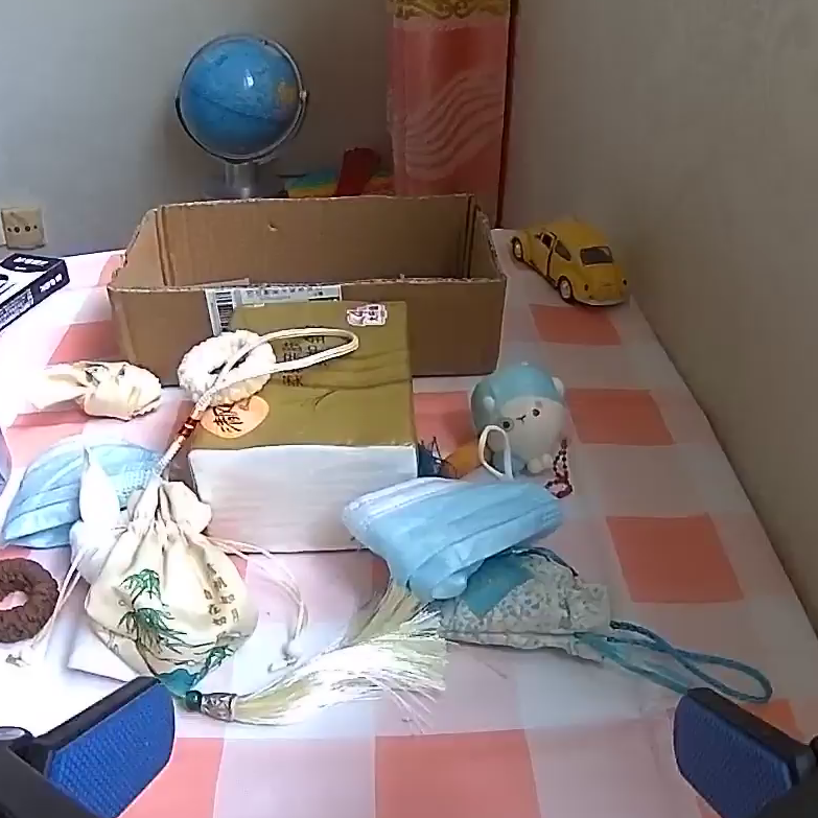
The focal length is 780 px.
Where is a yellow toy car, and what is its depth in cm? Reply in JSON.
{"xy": [566, 253], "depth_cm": 53.3}
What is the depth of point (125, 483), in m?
0.333
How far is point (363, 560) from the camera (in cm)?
34.7
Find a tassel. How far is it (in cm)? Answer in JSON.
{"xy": [392, 653], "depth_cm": 29.8}
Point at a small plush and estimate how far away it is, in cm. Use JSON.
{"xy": [519, 399], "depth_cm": 37.3}
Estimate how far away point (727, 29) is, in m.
0.359
